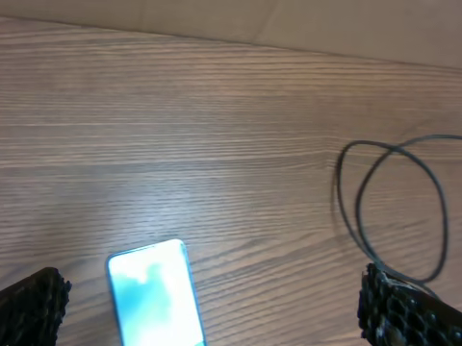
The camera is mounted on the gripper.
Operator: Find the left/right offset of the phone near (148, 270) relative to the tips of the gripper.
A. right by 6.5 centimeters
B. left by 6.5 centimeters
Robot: B.
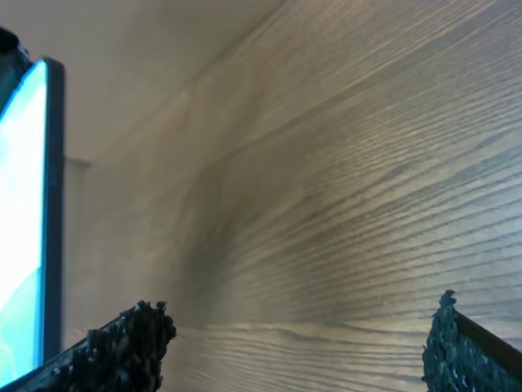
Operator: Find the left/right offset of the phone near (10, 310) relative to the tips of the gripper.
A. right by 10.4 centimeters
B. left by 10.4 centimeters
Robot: B.
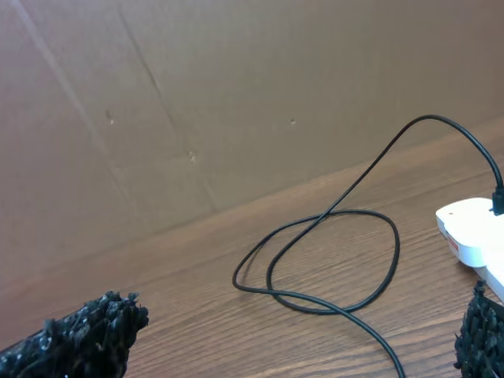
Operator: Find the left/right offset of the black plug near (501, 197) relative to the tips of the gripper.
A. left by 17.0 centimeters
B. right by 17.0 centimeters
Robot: B.
